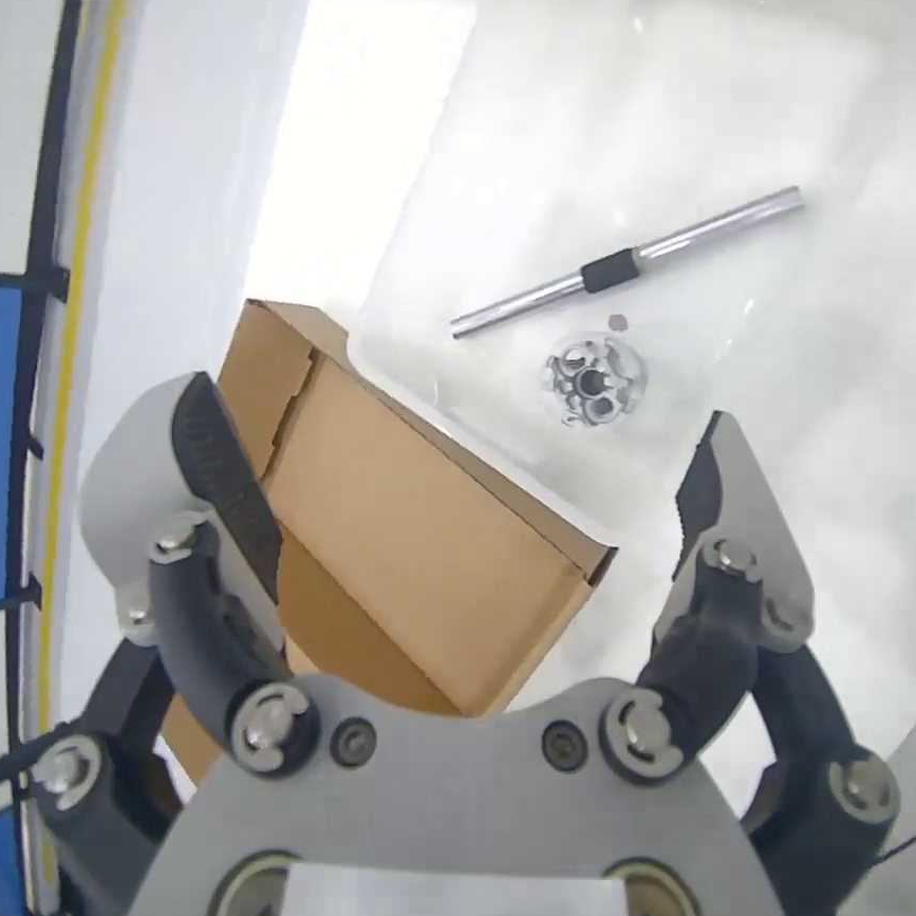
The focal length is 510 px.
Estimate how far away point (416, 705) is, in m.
0.39
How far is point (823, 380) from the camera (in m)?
0.26
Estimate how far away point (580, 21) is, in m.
0.30
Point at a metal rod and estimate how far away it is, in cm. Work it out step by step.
Location: (637, 260)
Edge pixels: (451, 332), (802, 198)
Size in the image = √((802 - 451)² + (332 - 198)²) = 376 px
Real size ≈ 21.2 cm
Depth = focal length · real size / size in the image = 510 · 21.2 / 376 = 28.8 cm
